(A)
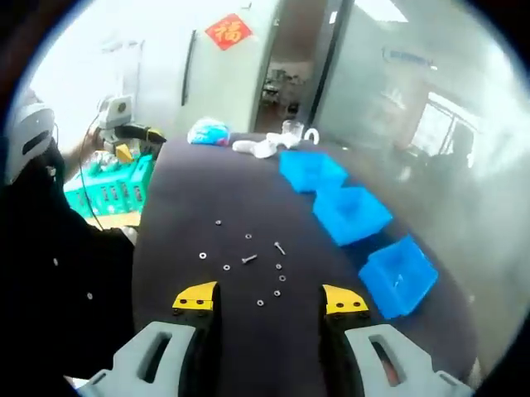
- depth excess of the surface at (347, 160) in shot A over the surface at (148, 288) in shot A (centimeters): 51.8
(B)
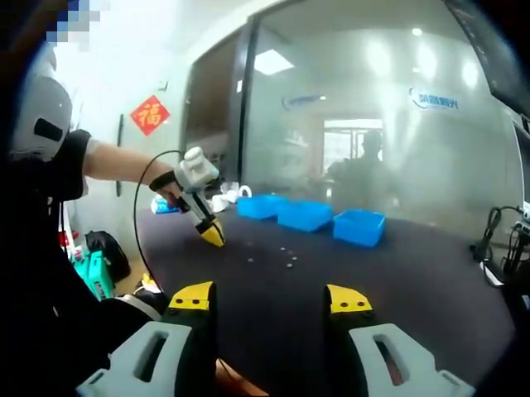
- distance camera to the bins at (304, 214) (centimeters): 45.1
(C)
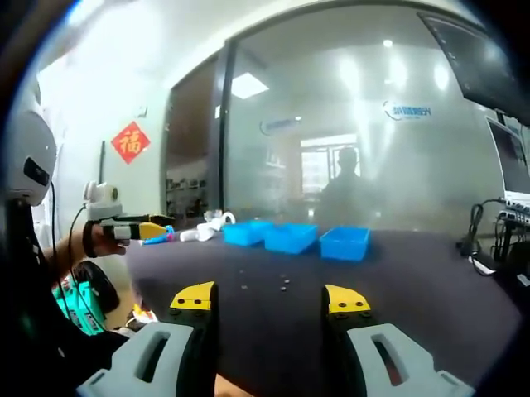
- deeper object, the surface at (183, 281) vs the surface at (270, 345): surface at (183, 281)
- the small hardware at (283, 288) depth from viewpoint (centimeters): 28.1
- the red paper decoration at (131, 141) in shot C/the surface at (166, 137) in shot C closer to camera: red paper decoration at (131, 141) in shot C
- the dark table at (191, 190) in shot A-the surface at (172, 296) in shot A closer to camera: surface at (172, 296) in shot A
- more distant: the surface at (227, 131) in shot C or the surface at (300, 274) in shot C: surface at (227, 131) in shot C
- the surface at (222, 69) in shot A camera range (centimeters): 119.1
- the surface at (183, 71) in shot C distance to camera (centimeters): 131.8
